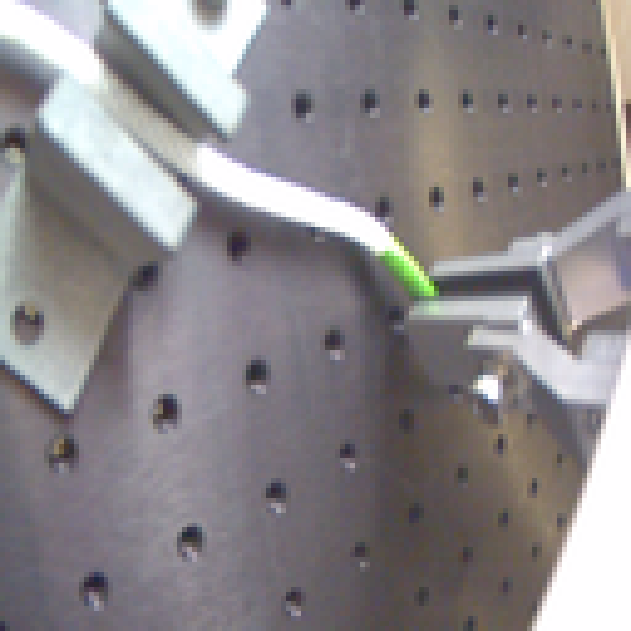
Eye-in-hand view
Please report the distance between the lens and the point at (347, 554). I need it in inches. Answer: 5.8 in
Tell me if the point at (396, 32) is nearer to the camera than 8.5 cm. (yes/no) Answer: No
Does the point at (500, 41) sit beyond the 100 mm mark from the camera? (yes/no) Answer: Yes
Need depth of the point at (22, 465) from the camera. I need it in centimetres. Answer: 9.5 cm
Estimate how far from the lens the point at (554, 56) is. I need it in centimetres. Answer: 22.3 cm
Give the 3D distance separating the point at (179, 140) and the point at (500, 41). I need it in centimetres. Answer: 14.9 cm
